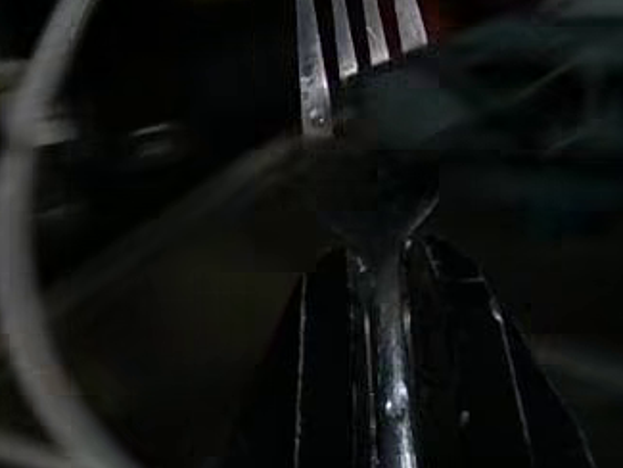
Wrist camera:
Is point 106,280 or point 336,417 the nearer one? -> Point 336,417.
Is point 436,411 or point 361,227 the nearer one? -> Point 436,411.
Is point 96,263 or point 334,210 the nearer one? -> Point 334,210.
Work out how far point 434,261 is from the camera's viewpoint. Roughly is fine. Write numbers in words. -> Nine centimetres.
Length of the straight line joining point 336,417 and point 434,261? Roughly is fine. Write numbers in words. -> Two centimetres.
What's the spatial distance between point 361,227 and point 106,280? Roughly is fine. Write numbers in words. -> Forty-four centimetres.
